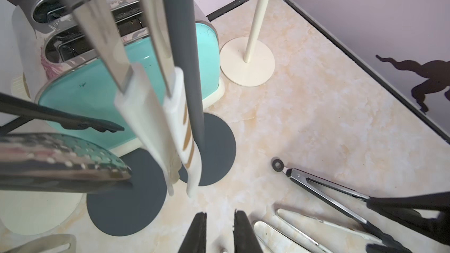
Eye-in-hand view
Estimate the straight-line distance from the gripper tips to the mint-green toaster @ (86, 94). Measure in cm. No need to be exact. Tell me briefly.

19cm.

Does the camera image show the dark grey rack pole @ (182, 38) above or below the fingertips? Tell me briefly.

In the camera image, the dark grey rack pole @ (182, 38) is above the fingertips.

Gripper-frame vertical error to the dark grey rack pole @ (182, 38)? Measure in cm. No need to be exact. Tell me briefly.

You'd move 8cm up.

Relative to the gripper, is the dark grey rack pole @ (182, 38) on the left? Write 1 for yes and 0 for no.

1

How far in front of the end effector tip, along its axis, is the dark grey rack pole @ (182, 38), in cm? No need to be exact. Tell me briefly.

Around 5cm to go.

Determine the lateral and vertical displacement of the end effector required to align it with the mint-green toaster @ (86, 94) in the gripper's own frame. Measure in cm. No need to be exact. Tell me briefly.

Move 14cm left and 3cm up.

